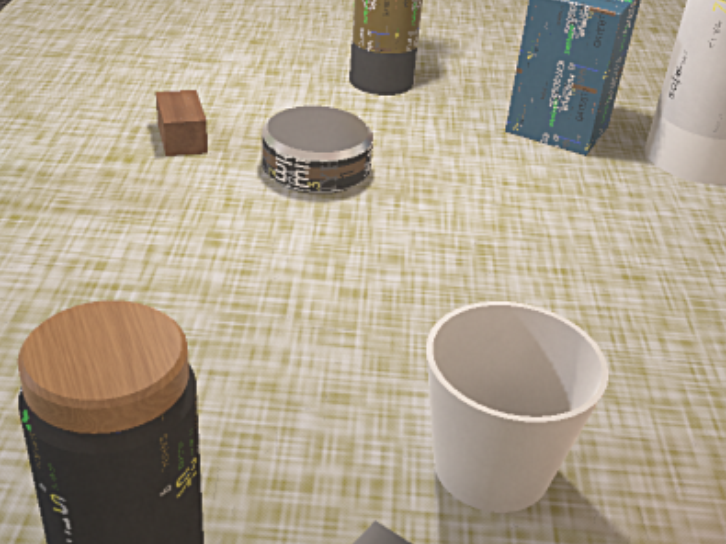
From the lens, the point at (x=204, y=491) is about 451 millimeters away.
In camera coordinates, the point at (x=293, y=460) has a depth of 472 millimeters.
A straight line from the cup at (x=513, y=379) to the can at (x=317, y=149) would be 264 millimeters long.
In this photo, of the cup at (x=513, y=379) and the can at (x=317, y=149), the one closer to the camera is the cup.
